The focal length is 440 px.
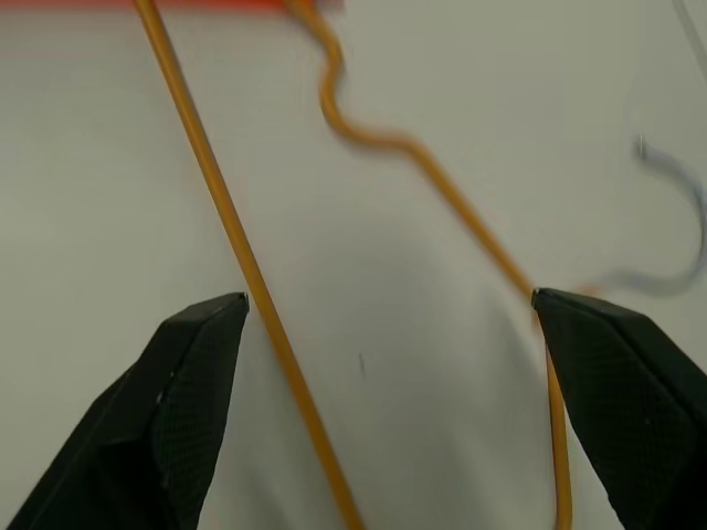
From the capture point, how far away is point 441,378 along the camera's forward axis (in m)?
0.123

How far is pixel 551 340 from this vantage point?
96 mm

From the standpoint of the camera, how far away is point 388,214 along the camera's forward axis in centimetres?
12.7

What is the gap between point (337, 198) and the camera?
0.402ft

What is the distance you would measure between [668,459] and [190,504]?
70mm

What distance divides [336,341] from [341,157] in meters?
0.052

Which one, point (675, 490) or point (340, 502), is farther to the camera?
point (340, 502)

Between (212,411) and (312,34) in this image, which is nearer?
(212,411)

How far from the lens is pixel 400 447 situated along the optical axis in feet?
0.373

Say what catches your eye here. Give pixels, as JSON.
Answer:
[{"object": "pale hook", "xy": [705, 239]}]

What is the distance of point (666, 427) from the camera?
0.061 metres

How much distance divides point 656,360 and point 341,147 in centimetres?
9.1

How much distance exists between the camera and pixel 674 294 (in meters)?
0.157

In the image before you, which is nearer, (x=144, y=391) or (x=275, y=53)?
(x=144, y=391)

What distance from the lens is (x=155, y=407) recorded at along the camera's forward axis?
60 mm

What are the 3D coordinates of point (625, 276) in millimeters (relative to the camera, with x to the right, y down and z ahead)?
(97, 4, 151)

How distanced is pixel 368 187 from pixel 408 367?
52 millimetres

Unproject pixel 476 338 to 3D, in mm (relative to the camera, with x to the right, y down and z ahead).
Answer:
(38, 22, 129)
